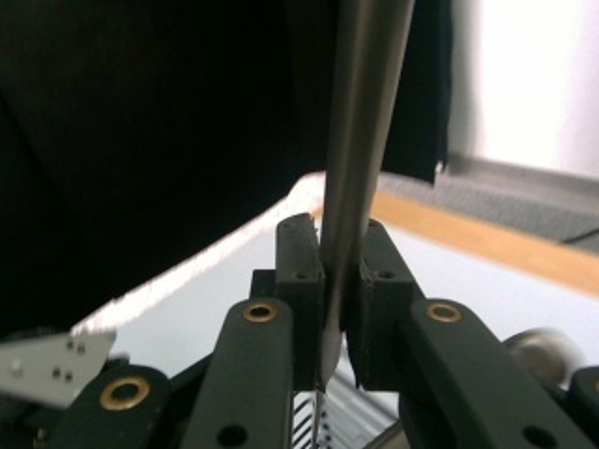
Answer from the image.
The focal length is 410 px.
**Question:** Given the point at x=412, y=186 and the knife near x=354, y=176, return the one closer to the camera.
**Answer:** The knife near x=354, y=176

**Question:** Depth of the point at x=523, y=146 from the viewer?
**Answer:** About 1.73 m

**Question:** distance from the point at x=412, y=186 to the knife near x=354, y=176?
**Answer:** About 1.93 m

**Question:** If I'm looking through this camera, how far away is the point at x=193, y=174?
**Answer:** About 1.28 m

**Question:** Camera distance of the point at x=575, y=232?
**Answer:** About 1.44 m

**Question:** What's the distance from my viewpoint to the point at x=500, y=77?
**Answer:** About 1.67 m

